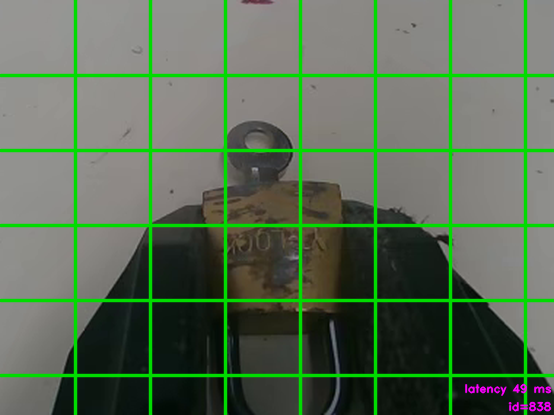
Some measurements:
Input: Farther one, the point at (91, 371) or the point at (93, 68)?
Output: point at (93, 68)
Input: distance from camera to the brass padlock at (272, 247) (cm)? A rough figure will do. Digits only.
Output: 9
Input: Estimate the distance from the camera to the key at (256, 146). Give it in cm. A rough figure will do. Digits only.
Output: 11
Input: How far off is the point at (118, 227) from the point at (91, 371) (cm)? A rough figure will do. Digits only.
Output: 4
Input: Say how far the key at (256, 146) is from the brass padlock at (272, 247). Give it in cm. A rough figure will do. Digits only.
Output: 3
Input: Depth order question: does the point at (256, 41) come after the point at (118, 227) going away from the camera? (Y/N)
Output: Y.
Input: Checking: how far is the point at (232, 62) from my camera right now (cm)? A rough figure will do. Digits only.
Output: 12
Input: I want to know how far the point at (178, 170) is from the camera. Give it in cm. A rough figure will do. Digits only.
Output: 11
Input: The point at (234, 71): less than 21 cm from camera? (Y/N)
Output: Y.
